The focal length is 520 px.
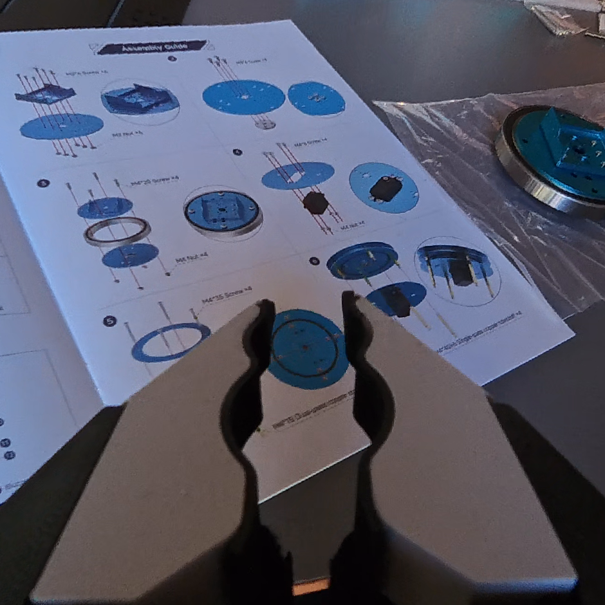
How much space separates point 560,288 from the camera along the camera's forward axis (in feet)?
0.880

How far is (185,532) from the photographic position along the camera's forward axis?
68 millimetres

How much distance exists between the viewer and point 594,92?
412 millimetres

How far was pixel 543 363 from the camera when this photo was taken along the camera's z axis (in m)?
0.238

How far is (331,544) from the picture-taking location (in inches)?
6.71

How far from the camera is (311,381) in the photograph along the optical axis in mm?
207
